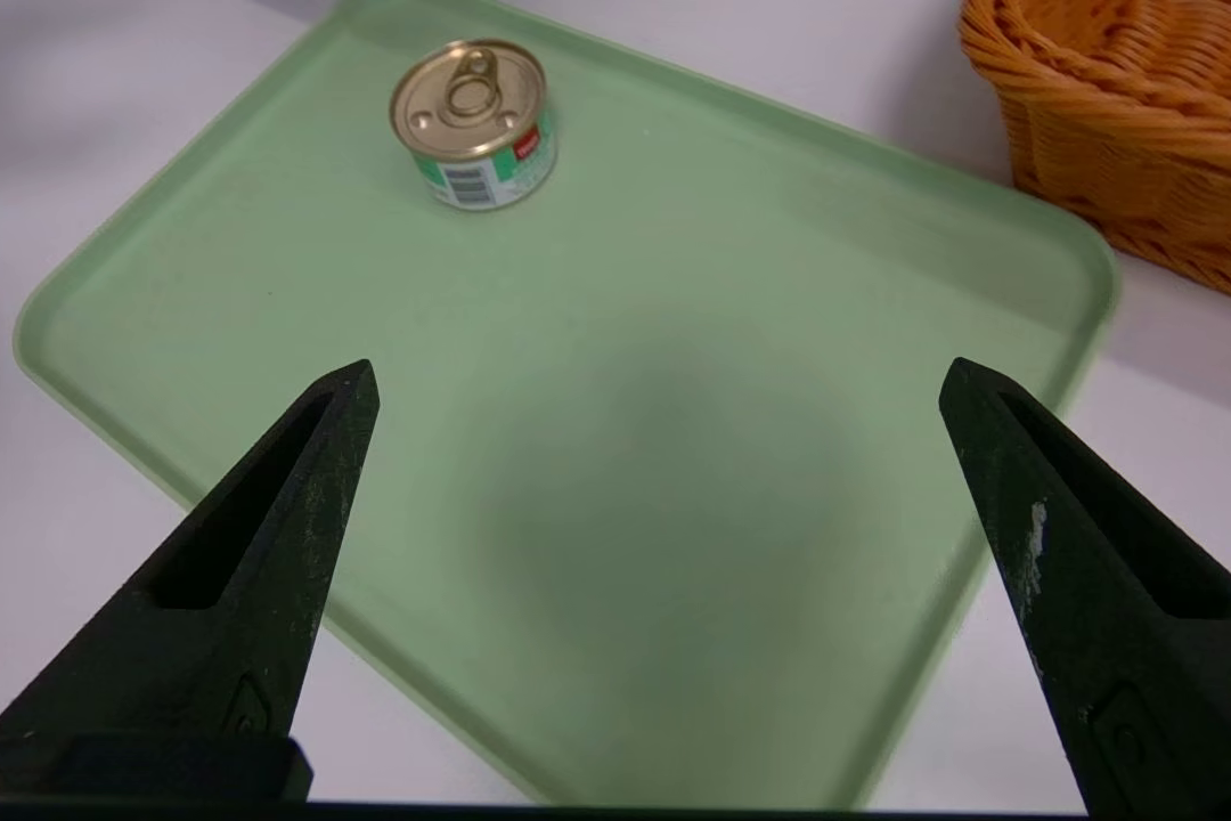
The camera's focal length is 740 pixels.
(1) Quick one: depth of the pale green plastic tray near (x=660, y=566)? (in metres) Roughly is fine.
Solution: roughly 0.25 metres
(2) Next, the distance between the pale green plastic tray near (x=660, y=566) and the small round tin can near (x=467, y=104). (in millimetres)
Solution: roughly 201 millimetres
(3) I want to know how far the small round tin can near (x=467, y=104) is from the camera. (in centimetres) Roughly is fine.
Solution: roughly 30 centimetres
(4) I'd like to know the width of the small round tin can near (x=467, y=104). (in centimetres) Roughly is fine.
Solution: roughly 6 centimetres
